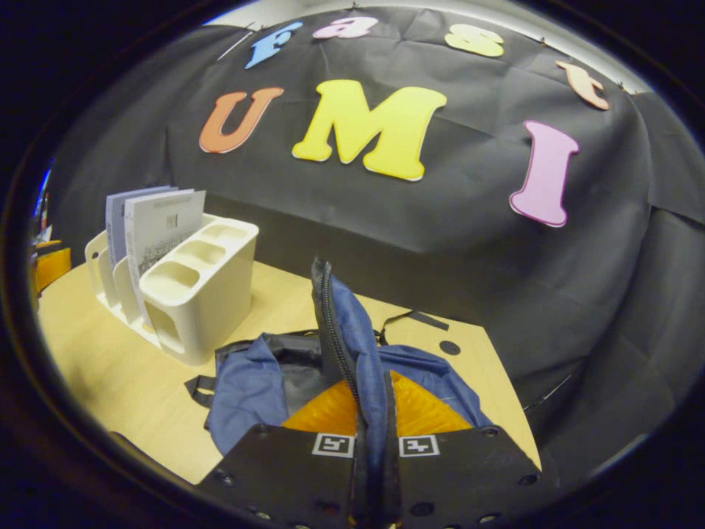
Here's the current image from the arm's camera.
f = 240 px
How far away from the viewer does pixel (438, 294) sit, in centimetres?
The depth is 59.1 centimetres.
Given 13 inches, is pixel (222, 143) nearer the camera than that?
Nope
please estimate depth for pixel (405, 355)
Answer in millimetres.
358 millimetres or so.
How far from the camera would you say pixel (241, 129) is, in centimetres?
About 60.0 centimetres from the camera.
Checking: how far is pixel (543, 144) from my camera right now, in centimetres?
Its depth is about 37.4 centimetres.
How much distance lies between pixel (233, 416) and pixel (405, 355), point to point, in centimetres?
They're about 28.2 centimetres apart.
